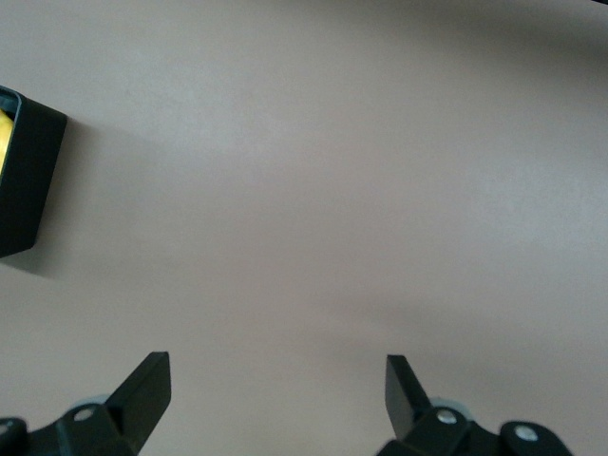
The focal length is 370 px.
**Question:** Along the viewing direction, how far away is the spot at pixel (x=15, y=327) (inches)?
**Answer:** 23 in

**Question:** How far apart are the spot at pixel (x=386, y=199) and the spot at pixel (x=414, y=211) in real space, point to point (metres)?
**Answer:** 0.05 m

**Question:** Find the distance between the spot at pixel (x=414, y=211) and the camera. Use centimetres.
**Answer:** 56 cm

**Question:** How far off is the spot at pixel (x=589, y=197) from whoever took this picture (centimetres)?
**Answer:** 55 cm

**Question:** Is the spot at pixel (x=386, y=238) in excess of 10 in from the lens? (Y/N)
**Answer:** Y

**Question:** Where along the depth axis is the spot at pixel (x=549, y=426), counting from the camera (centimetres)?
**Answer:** 58 cm

